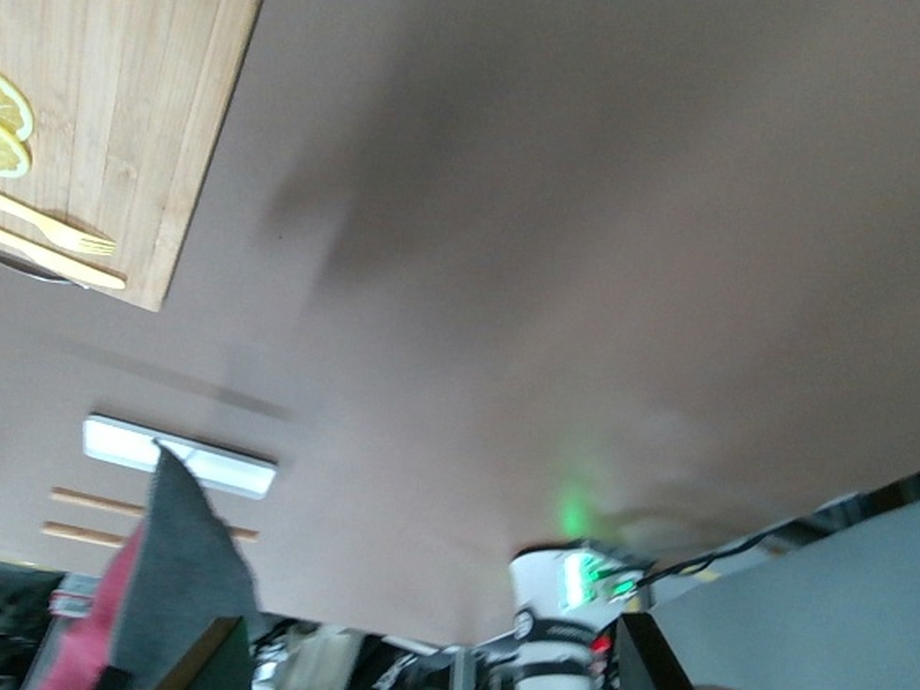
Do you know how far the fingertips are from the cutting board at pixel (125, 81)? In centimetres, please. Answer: 42.8 centimeters
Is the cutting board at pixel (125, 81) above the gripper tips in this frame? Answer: yes
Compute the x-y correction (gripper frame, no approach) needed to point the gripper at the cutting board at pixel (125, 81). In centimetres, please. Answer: 22.1 centimeters left, 23.5 centimeters up
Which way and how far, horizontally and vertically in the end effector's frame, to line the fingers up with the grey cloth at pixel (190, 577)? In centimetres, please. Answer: 17.0 centimeters left, 8.5 centimeters down
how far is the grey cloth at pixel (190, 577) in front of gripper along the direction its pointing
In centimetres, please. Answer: 22.8 centimeters
